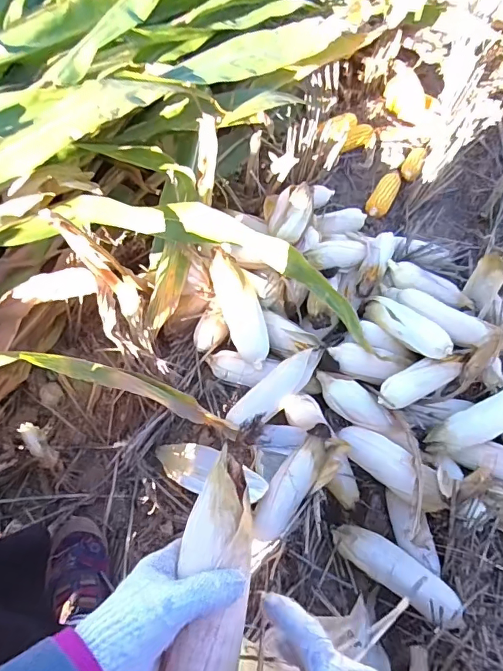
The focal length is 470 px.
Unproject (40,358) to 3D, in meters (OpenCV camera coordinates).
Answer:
(-0.331, 0.036, 0.734)

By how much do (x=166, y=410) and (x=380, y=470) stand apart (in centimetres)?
38.2

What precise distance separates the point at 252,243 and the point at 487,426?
54.8cm

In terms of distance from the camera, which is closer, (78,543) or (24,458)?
(78,543)

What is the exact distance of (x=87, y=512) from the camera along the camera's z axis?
76.4cm

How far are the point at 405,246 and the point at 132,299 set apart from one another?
2.022 feet

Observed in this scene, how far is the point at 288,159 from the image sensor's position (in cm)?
100.8

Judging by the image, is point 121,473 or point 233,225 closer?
point 121,473

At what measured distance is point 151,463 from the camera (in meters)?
0.813

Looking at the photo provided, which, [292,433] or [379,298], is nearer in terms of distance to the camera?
[292,433]

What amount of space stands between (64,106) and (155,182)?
35.0 cm

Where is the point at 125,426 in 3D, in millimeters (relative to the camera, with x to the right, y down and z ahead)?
(-231, 166, 859)

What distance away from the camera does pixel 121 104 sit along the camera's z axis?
78.7 cm

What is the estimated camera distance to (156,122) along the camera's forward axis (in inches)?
39.06

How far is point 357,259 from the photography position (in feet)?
3.241

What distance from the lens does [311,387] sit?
0.873m

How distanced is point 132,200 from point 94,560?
2.428 feet

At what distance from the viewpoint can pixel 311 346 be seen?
33.18 inches

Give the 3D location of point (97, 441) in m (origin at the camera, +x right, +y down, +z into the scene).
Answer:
(-0.276, 0.190, 0.842)

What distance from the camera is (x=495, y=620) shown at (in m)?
0.717

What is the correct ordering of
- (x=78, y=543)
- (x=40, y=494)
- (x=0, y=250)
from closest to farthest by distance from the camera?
(x=78, y=543) < (x=40, y=494) < (x=0, y=250)

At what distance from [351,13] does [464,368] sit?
0.950 meters

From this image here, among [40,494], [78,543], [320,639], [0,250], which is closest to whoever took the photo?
[320,639]
